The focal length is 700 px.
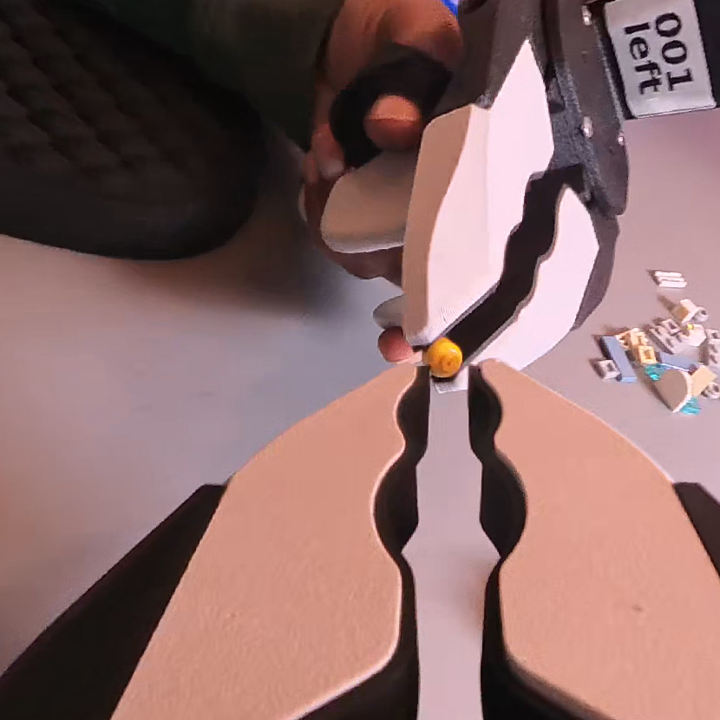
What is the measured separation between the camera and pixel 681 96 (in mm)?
223

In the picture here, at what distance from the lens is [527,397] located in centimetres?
11.1

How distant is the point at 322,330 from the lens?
0.870ft

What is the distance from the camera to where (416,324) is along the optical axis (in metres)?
0.14

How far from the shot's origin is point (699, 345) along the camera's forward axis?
0.32m

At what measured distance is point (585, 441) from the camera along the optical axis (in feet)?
0.33

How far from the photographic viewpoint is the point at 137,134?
27.8 cm

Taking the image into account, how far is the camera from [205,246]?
27.3 centimetres

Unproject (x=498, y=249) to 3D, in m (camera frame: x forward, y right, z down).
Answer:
(0.151, 0.031, -0.023)

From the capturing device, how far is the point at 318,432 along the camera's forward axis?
0.11 metres

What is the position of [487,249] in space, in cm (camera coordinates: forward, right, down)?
(14.7, 2.8, -2.2)
